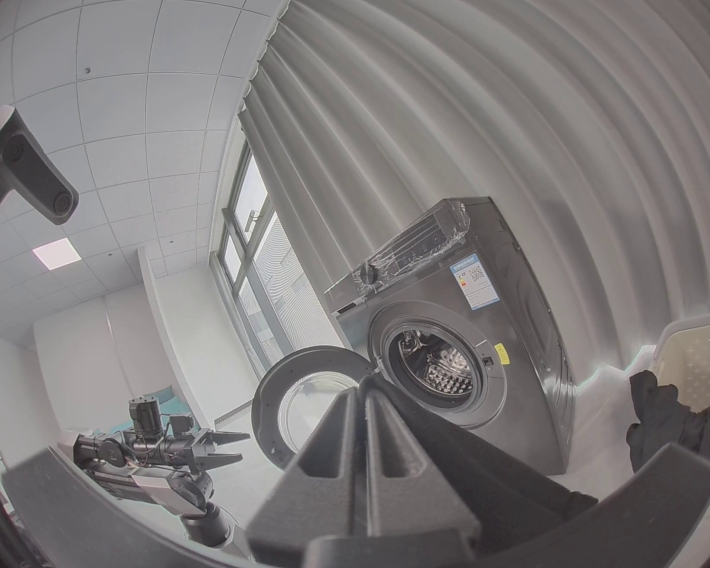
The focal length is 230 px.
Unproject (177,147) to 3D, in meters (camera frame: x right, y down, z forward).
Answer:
(-1.831, -1.359, 1.691)

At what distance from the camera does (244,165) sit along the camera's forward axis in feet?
7.686

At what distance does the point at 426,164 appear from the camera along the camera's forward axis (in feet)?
2.744

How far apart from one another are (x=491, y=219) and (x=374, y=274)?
1.247ft

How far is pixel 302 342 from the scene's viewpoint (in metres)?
2.632

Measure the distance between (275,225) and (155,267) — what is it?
2.715 metres

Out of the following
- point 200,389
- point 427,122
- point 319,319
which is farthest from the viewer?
point 200,389

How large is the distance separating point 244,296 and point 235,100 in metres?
2.938

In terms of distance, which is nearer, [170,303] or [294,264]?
[294,264]

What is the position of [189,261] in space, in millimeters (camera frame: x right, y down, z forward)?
(-3053, -387, 3573)

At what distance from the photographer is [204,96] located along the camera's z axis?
54.66 inches

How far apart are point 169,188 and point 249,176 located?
1006mm

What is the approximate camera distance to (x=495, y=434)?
0.495 meters

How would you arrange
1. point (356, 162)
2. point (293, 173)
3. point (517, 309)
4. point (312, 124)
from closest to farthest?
point (517, 309), point (356, 162), point (312, 124), point (293, 173)

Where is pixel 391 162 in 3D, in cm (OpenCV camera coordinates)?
(17.8, -59.4, 100.6)

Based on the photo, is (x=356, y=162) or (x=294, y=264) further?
(x=294, y=264)

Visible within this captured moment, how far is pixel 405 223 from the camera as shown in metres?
0.993

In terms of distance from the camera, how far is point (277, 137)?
141.4cm

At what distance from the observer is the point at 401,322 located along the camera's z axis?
626 millimetres

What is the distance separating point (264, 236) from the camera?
257.9 centimetres

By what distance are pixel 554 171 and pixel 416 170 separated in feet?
1.733

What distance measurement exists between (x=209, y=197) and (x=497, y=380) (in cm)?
345.4

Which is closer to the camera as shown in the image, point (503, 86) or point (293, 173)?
point (503, 86)
